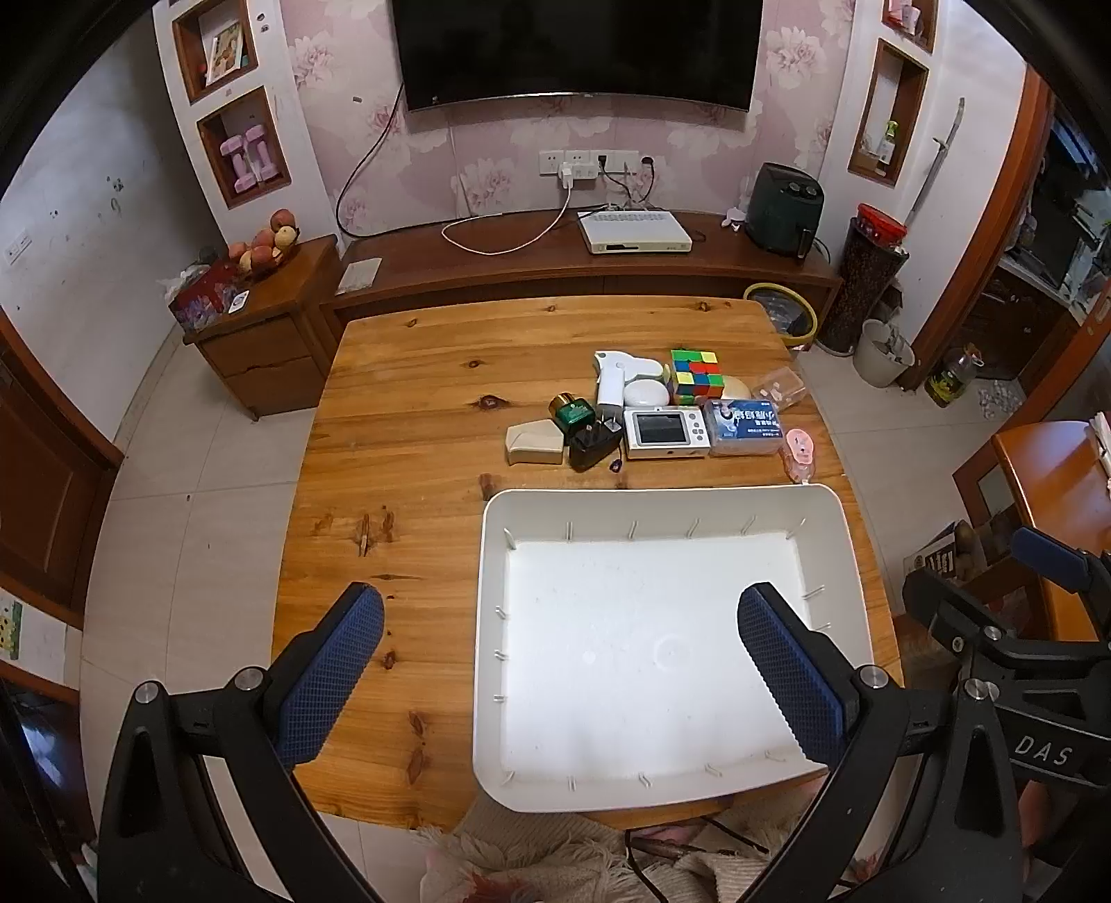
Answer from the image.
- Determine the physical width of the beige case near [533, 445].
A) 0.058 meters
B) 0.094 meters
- A)
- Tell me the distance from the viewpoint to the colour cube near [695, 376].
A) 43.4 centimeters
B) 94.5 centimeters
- A)
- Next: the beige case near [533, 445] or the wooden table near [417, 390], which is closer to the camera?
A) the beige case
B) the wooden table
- A)
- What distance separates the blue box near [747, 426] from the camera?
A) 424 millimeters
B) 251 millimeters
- A)
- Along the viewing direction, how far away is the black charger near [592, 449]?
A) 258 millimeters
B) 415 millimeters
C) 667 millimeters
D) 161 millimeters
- B)
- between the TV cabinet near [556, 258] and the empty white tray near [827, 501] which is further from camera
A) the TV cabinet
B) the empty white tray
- A)
